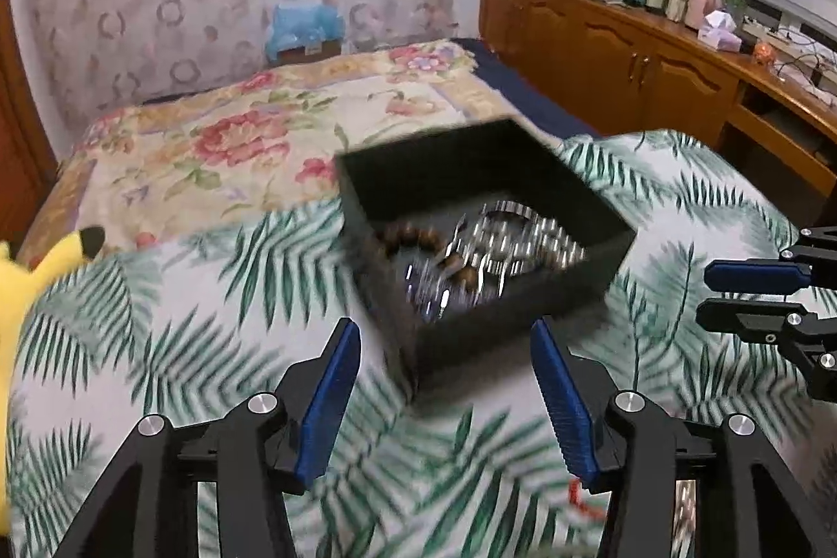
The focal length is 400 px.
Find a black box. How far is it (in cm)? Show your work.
Location: (427, 179)
Edge pixels: (355, 278), (578, 177)
Size in the image = sqrt((578 - 355)**2 + (278 - 177)**2) = 245 px
True size ~ 14.8 cm
Depth = focal length * true size / size in the image = 400 * 14.8 / 245 = 24.2 cm
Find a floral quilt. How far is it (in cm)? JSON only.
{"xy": [445, 482], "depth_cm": 15.2}
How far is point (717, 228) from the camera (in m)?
0.283
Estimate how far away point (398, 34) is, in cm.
190.1
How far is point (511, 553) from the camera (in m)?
0.127
